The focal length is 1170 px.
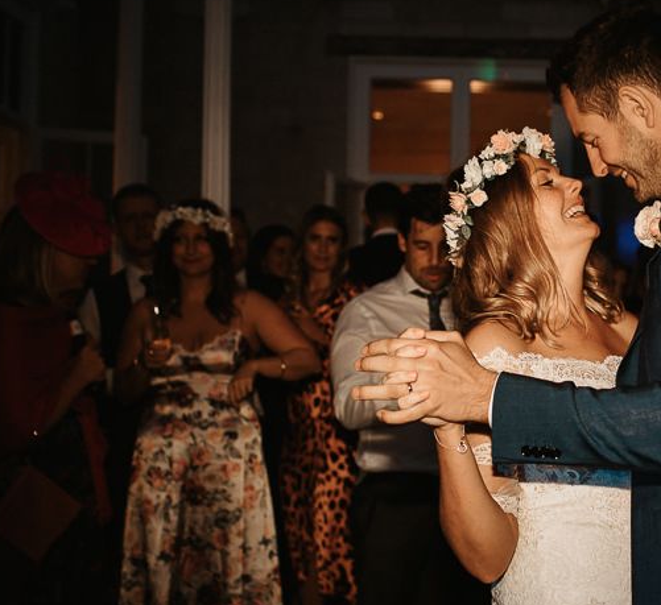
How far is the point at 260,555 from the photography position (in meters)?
4.02

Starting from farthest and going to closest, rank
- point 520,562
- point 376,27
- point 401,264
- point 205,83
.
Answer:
1. point 376,27
2. point 205,83
3. point 401,264
4. point 520,562

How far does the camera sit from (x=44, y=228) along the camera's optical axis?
352 centimetres

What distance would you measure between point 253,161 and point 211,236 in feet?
16.5

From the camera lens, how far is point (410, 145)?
9.96 metres

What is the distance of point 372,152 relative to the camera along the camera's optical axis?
36.6 feet

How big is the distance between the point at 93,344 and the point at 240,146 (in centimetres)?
585

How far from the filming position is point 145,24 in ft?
30.8

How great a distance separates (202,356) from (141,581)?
0.81m

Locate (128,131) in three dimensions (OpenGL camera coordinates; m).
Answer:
(-1.36, 1.16, -7.89)

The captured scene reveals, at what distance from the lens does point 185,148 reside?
368 inches

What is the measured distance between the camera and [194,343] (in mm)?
4202

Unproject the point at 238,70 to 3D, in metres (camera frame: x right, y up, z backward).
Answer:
(-0.74, 1.86, -9.37)

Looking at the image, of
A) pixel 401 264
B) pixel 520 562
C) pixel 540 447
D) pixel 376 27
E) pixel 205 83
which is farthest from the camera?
pixel 376 27

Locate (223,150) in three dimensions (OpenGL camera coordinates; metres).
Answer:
(-0.57, 0.81, -6.24)

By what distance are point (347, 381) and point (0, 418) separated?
1045 millimetres

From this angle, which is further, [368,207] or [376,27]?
[376,27]

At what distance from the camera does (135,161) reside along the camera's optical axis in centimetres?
793

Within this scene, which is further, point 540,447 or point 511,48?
point 511,48

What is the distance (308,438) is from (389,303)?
1.37m

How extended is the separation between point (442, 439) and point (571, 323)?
0.66 metres

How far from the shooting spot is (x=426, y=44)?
9391mm
